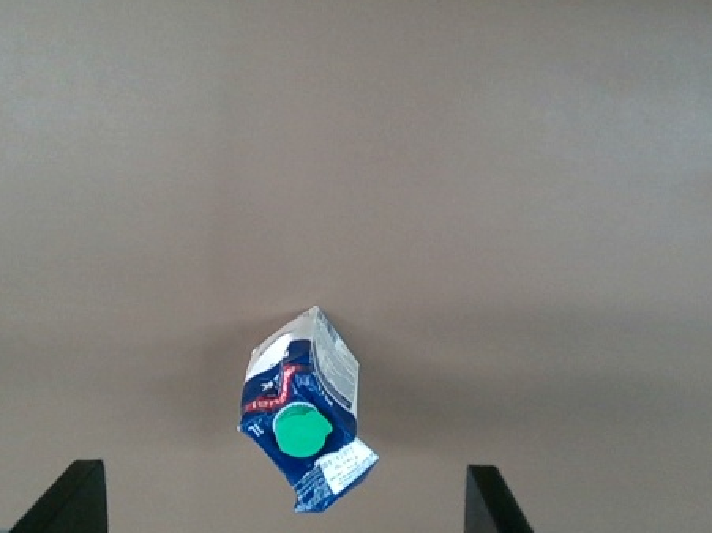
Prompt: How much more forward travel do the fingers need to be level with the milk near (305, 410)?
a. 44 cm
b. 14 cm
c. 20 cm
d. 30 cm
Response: c.

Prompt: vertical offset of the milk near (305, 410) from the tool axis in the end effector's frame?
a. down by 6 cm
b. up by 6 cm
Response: a.

